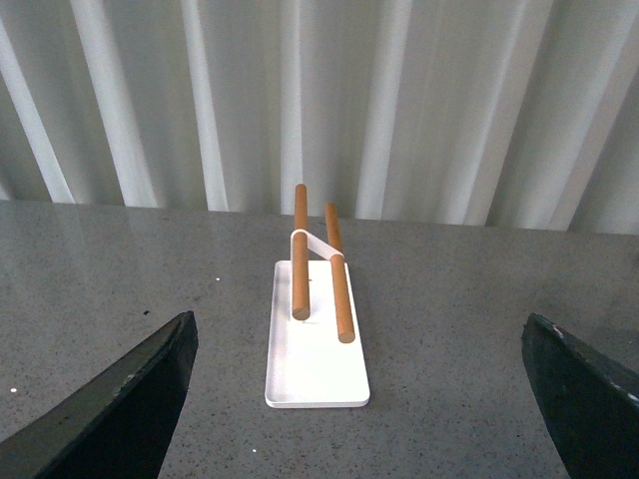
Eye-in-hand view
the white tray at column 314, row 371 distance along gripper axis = 23cm
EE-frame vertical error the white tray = Down by 26cm
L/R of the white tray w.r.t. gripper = Left
